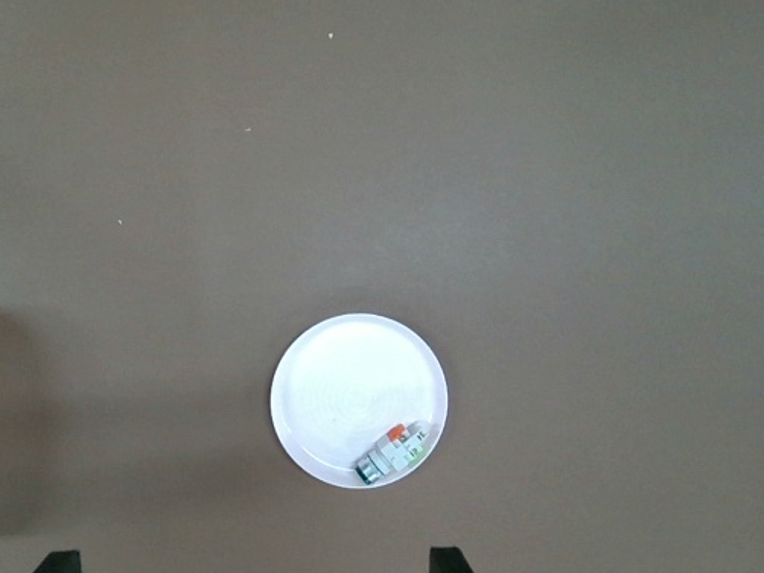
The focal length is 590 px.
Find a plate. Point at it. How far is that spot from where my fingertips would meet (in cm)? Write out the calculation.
Where the fingertips would meet: pixel (256, 560), depth ≈ 16.4 cm
Plate: pixel (358, 374), depth ≈ 62.2 cm
Forward = object depth - fingertip depth = 62.2 - 16.4 = 45.8 cm
Right of the fingertips ≈ 7.7 cm
Down from the fingertips ≈ -2.9 cm
Straight-line distance = sqrt(forward^2 + right^2 + down^2) = sqrt(45.8^2 + 7.7^2 + (-2.9)^2) = 46.5 cm
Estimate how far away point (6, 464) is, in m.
0.650
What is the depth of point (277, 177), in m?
0.618
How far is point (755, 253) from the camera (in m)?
0.604
